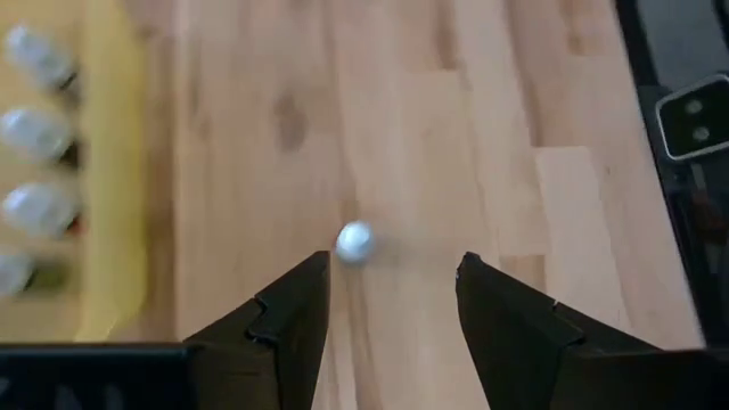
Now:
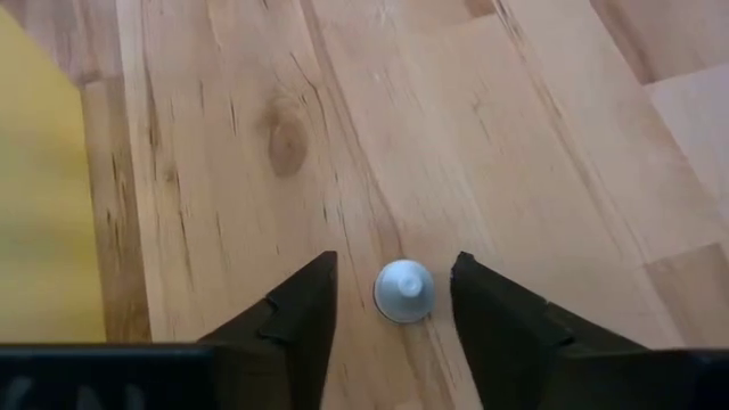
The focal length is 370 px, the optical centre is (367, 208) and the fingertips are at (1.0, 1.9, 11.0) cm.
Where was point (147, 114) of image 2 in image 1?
[192, 75]
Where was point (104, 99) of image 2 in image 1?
[158, 53]
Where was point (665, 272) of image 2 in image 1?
[510, 263]
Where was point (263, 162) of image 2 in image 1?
[275, 136]
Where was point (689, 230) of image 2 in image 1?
[530, 243]
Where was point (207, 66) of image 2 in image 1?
[244, 48]
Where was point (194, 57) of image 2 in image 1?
[235, 36]
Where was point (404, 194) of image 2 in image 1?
[367, 182]
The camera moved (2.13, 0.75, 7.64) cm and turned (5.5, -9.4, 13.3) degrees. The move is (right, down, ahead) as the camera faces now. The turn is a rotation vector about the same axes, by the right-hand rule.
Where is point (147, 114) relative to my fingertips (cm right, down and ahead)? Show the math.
Same point in image 1: (192, 75)
Lens distortion: small
With the camera's turn undone = (192, 75) rotated by (-5.5, 9.4, -13.3) degrees = (245, 154)
Disparity in x = 245 − 147 = 98 px
Pixels from centre = 245 − 367 = -122 px
Depth = (focal length × move right − pixels from centre × move ahead) ÷ disparity = (370 × 2.13 − (-122) × 7.64) ÷ 98 = (788.1 − (-932.08)) ÷ 98 = 1720.18 ÷ 98 = 17.6 cm
Right of the camera = (x − centre x) × depth ÷ focal length = (147 − 367) × 17.6 ÷ 370 = -10.5 cm
Down from the camera = (y − centre y) × depth ÷ focal length = (114 − 208) × 17.6 ÷ 370 = -4.5 cm
Offset = (right, down, depth) − fingertips = (-10.5, -4.5, 17.6) − (1.0, 1.9, 11.0) = (-11.5, -6.4, 6.6) cm
Would the fingertips close on that exact spot? no
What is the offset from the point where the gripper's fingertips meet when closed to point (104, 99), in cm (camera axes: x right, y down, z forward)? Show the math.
Same point in image 1: (158, 53)
Lens distortion: small
With the camera's turn undone = (158, 53) rotated by (-5.5, 9.4, -13.3) degrees = (214, 143)
Disparity in x = 214 − 104 = 110 px
Pixels from centre = 214 − 367 = -153 px
Depth = (focal length × move right − pixels from centre × move ahead) ÷ disparity = (370 × 2.13 − (-153) × 7.64) ÷ 110 = (788.1 − (-1168.92)) ÷ 110 = 1957.02 ÷ 110 = 17.8 cm
Right of the camera ≈ -12.9 cm
Down from the camera ≈ -5.3 cm
Offset = (right, down, depth) − fingertips = (-12.9, -5.3, 17.8) − (1.0, 1.9, 11.0) = (-13.9, -7.2, 6.8) cm
Would the fingertips close on that exact spot? no
